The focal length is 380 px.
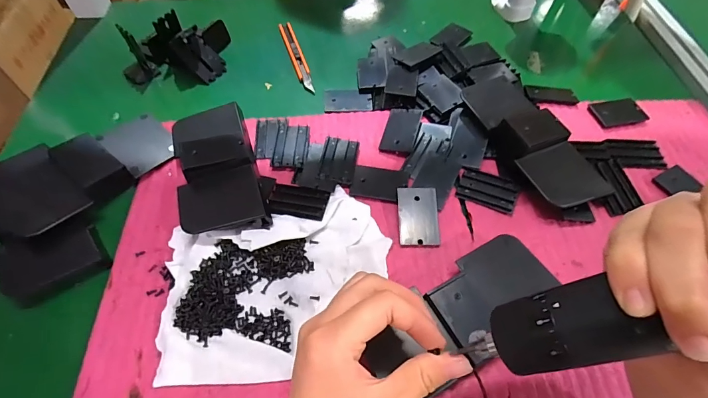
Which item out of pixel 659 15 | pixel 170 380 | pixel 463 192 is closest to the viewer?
pixel 170 380

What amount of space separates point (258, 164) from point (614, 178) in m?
0.353

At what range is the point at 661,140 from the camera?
40.2 centimetres

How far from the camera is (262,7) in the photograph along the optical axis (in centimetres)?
55.2

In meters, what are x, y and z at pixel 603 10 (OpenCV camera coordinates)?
(0.379, -0.287, 0.573)

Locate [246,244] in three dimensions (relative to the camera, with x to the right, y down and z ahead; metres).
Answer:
(-0.093, 0.039, 0.323)

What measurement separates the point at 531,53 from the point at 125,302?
53.9 cm

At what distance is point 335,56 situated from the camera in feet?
1.606

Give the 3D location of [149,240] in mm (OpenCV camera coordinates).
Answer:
(-182, 37, 336)

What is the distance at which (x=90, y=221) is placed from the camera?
0.345m

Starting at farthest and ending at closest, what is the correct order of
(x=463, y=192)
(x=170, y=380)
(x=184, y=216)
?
(x=463, y=192) → (x=184, y=216) → (x=170, y=380)

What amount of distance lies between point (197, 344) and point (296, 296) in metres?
0.082

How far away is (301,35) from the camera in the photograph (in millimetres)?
509

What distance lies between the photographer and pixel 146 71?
46.8 cm

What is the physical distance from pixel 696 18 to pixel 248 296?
169.1cm

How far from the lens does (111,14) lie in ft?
1.669

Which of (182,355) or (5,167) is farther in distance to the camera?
(5,167)

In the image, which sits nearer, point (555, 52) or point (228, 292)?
point (228, 292)

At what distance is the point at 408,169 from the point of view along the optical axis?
0.377m

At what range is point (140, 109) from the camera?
1.449ft

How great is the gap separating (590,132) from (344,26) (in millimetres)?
342

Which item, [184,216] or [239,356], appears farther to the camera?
[184,216]

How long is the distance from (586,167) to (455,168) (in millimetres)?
121
